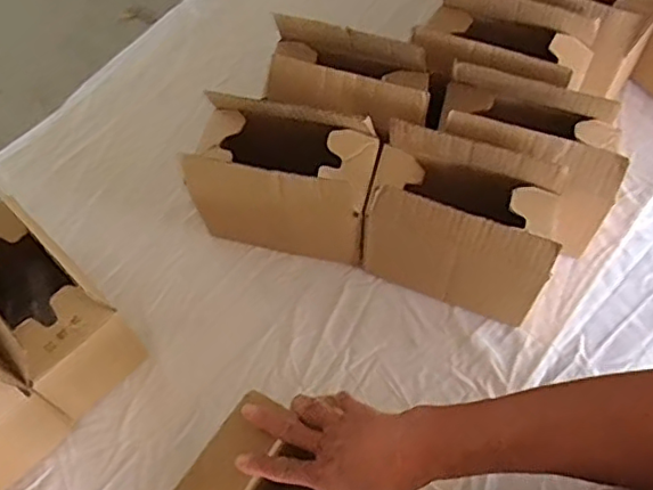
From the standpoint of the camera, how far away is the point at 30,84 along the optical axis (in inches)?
76.63

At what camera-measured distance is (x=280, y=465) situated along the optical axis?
1.657 feet

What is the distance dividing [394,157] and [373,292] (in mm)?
153

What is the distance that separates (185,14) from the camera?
0.974 m

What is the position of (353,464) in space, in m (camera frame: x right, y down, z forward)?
(0.019, 0.154, 0.466)

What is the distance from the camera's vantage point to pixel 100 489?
0.640 metres

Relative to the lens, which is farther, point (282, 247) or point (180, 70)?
point (180, 70)

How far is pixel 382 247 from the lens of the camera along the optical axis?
0.675 metres

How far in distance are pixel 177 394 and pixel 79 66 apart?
1.574 m

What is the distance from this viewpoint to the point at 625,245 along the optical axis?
75.1 centimetres

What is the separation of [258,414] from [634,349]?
0.408m

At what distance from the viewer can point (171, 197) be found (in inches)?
31.30

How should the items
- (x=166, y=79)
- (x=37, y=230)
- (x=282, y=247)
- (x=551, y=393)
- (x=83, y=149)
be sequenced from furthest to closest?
(x=166, y=79), (x=83, y=149), (x=282, y=247), (x=37, y=230), (x=551, y=393)

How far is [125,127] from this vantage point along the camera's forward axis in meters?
0.881

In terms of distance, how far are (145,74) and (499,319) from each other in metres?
0.588

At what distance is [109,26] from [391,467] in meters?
1.996

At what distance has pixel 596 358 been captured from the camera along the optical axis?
0.686 m

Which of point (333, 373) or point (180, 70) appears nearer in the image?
point (333, 373)

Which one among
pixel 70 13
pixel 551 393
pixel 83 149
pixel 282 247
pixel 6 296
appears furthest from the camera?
pixel 70 13

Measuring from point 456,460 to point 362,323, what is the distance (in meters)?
0.312

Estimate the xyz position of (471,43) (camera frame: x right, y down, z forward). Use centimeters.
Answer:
(14.9, -20.7, 68.1)

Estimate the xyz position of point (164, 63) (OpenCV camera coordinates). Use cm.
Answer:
(-23.1, -25.9, 94.6)

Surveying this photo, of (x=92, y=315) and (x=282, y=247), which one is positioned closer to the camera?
(x=92, y=315)
